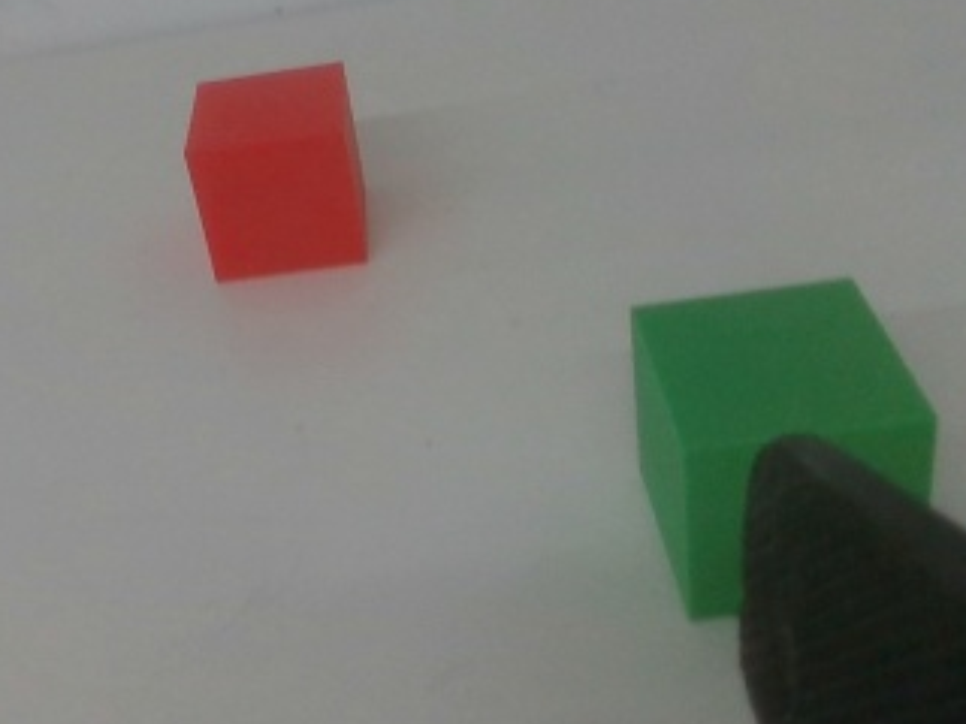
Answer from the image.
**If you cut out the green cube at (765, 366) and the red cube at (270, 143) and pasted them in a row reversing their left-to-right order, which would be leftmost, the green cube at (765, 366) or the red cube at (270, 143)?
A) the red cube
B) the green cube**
B)

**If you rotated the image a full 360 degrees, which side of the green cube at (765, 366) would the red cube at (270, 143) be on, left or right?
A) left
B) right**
A)

